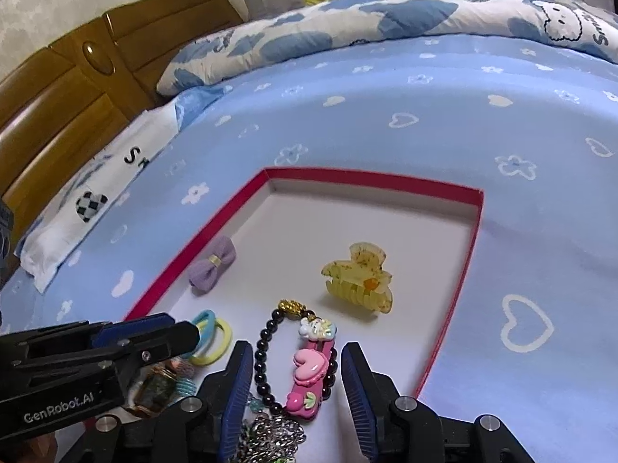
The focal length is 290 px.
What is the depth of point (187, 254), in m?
0.245
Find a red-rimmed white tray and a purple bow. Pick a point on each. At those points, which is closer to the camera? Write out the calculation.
Red-rimmed white tray: at (417, 296), depth ≈ 16.5 cm
Purple bow: at (211, 267), depth ≈ 23.1 cm
Comparison: 16.5 < 23.1
Closer to the camera: red-rimmed white tray
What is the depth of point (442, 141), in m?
0.243
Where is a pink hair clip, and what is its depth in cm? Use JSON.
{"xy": [311, 375], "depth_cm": 13.9}
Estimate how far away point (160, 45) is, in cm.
83.9
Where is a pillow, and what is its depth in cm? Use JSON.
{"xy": [98, 195], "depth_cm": 50.6}
